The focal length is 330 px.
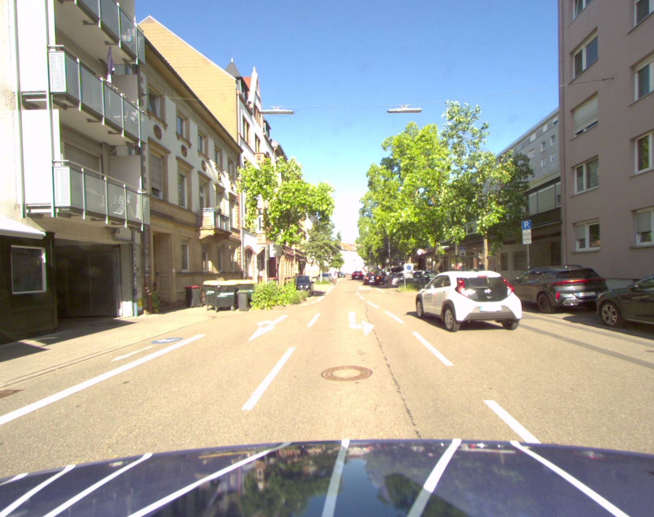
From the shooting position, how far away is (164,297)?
15.6 meters

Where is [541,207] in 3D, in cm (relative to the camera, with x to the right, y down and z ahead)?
(1462, -343, 2171)

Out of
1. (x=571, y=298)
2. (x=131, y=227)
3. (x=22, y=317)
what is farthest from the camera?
(x=131, y=227)

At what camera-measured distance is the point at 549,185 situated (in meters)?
20.7

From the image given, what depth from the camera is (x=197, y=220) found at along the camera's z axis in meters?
18.3

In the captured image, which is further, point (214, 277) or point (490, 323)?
point (214, 277)

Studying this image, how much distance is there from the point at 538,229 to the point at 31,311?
72.1ft

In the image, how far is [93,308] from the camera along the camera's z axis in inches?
504

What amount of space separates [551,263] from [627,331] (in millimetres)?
19534

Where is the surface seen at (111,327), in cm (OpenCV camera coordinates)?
(-705, 230, 1120)

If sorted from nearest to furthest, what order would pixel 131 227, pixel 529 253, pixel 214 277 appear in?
pixel 131 227, pixel 214 277, pixel 529 253

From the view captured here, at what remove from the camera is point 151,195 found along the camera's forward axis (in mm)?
15594

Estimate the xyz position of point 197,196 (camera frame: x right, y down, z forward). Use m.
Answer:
(-7.00, -3.33, 18.71)

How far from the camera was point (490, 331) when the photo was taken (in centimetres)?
842

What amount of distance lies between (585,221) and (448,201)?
6562 mm

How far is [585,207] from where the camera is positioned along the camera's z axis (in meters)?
14.6

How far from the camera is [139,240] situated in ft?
44.1

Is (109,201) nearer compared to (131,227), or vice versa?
(109,201)

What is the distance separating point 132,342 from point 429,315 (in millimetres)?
8293

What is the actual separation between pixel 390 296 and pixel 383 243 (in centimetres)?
3313

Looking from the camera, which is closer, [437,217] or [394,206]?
[437,217]

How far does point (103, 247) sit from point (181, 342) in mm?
6301

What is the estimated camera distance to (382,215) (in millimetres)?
36349
